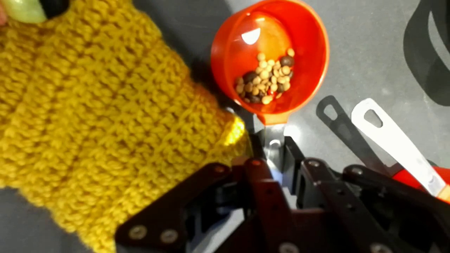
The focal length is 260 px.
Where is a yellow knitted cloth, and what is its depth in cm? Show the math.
Pixel: (87, 105)
Edges: (16, 188), (172, 49)
Apparent size = √((172 − 16)² + (188 − 49)²) = 209 px
True size ≈ 11.3 cm
Distance = focal length × true size ÷ apparent size = 260 × 11.3 ÷ 209 = 14.1 cm
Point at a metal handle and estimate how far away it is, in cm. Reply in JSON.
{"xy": [274, 138], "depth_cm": 15.3}
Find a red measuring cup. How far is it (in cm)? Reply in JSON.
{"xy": [312, 49], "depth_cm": 14.8}
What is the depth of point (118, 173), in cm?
13.4
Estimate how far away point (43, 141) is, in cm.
13.4
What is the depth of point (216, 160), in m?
0.15
